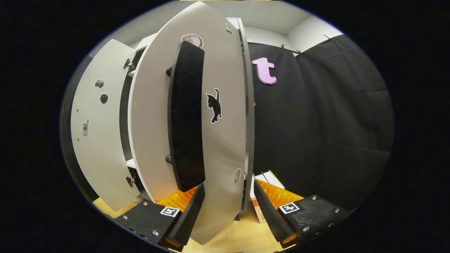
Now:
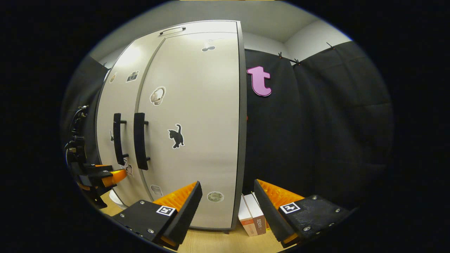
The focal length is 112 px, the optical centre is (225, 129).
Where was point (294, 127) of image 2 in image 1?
[300, 114]
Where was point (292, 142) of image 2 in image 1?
[300, 129]
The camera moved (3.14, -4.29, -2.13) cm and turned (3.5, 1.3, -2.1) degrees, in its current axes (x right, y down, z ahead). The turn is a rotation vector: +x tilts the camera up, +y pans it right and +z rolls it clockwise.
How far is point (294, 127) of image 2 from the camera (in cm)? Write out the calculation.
Same point in image 1: (300, 114)
Lens distortion: too large to triangulate
Depth by eye ≈ 73.6 cm
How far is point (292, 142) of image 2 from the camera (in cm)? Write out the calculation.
Same point in image 1: (300, 129)
Lens distortion: too large to triangulate
Depth by eye ≈ 73.1 cm
